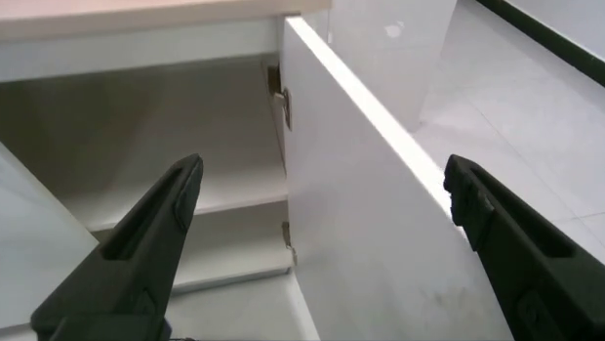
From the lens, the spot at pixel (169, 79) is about 822 millimeters away.
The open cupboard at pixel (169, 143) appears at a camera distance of 683 millimeters.
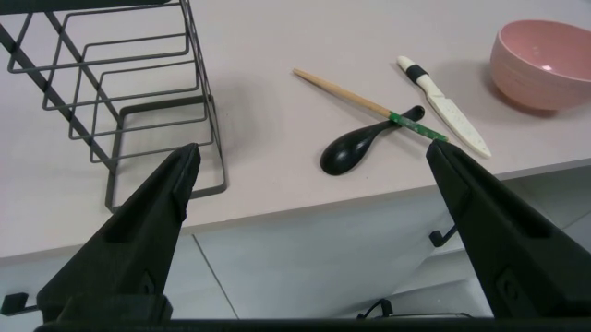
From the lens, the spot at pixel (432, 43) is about 524 millimeters away.
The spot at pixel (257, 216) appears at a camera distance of 294 millimeters.
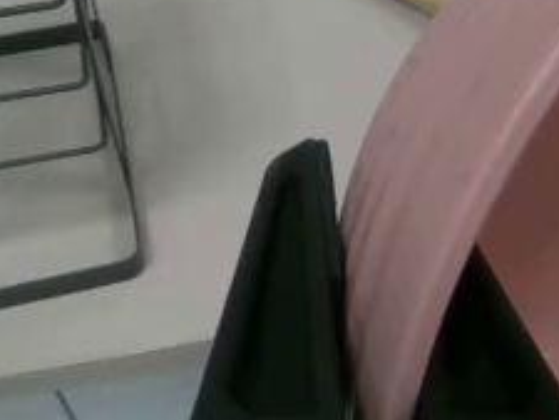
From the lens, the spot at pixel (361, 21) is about 417 millimeters away.
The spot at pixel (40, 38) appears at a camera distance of 406 millimeters.
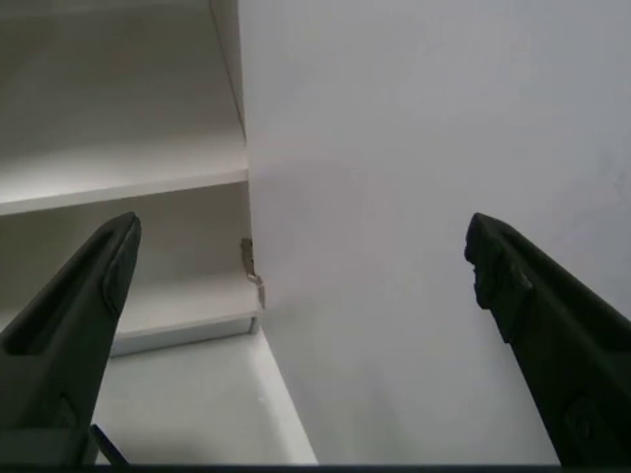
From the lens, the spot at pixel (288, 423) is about 663 millimeters away.
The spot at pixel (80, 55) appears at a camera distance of 589 millimeters.
